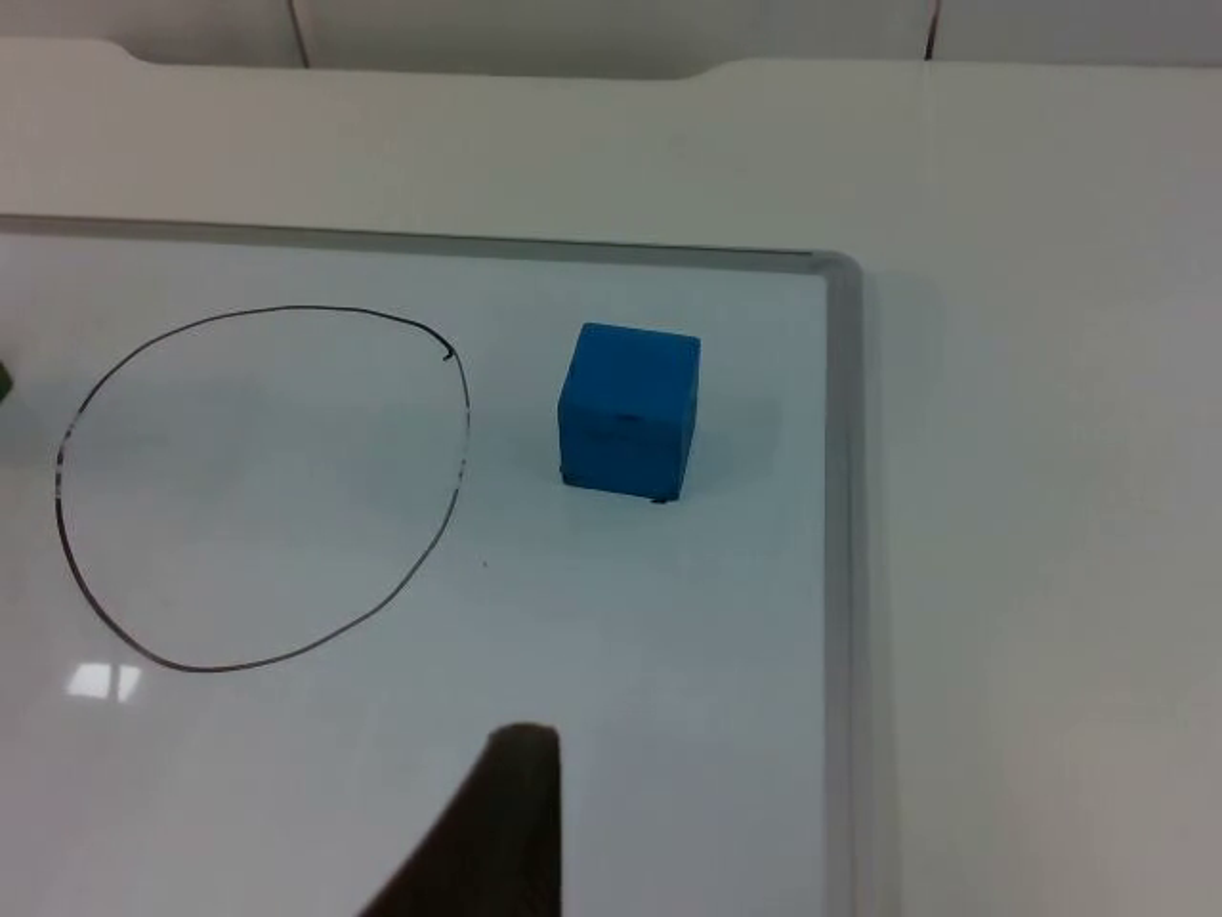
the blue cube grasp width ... 5 cm
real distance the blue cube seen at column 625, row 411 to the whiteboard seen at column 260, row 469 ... 17 cm
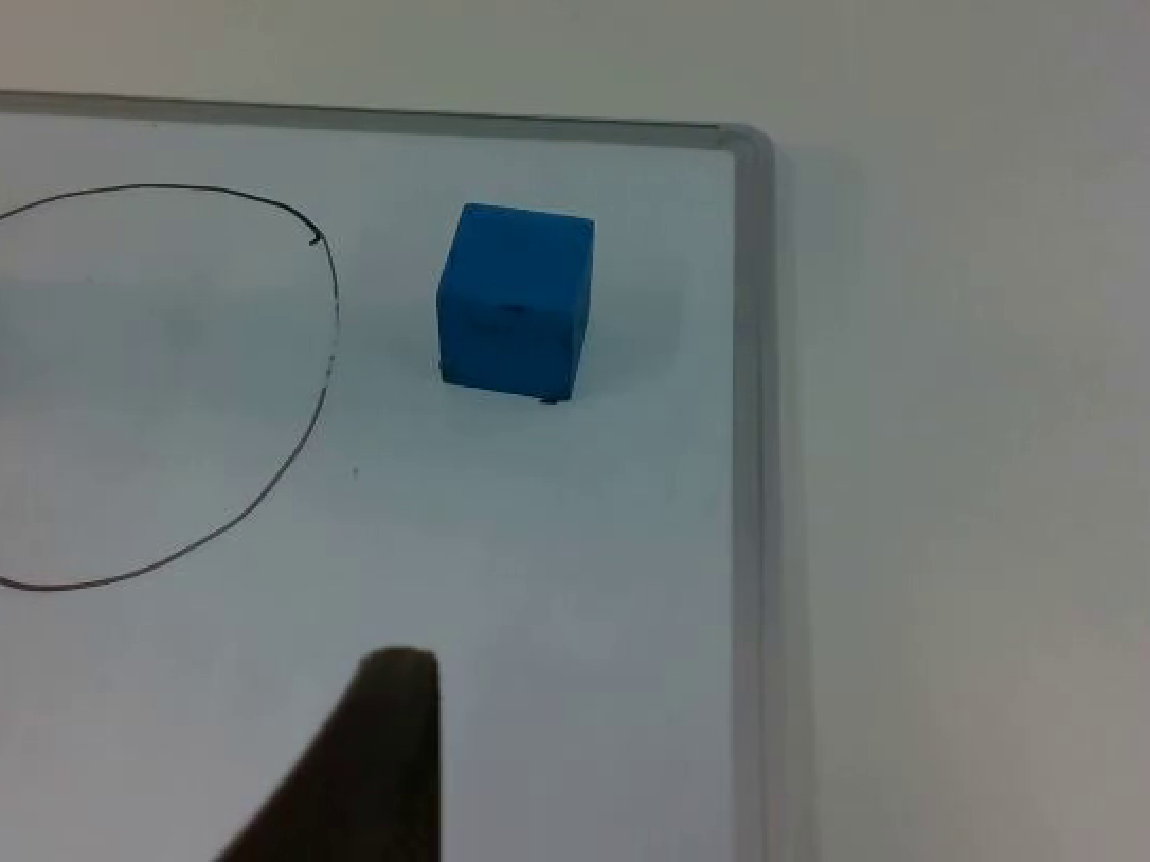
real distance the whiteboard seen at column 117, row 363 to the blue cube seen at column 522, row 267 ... 16 cm
